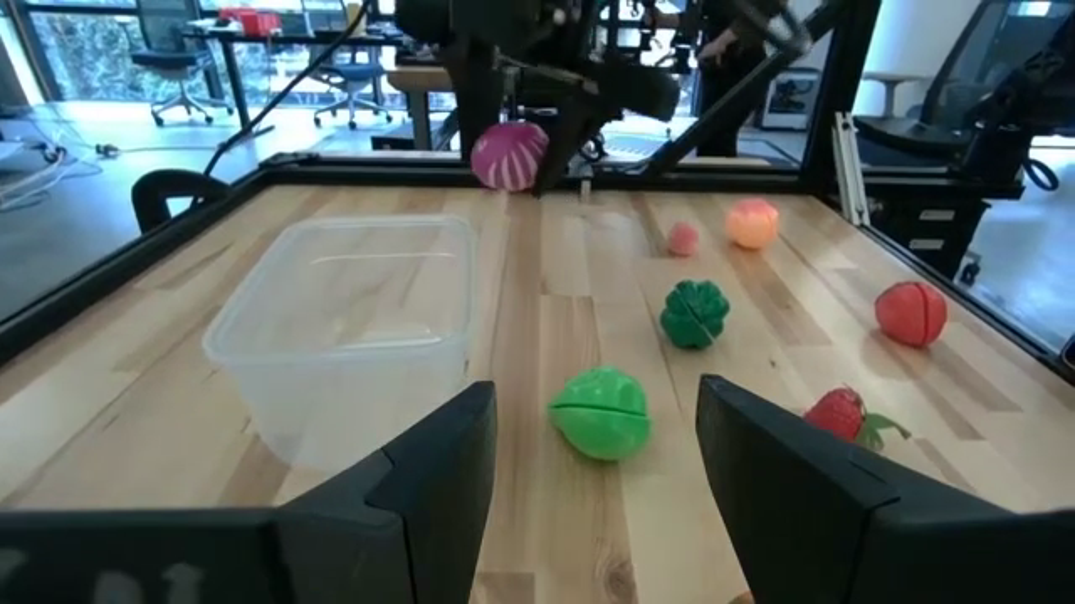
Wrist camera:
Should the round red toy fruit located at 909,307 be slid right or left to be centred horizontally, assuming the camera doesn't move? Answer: left
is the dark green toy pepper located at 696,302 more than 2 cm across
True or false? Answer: true
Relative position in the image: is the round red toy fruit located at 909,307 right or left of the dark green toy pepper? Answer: right
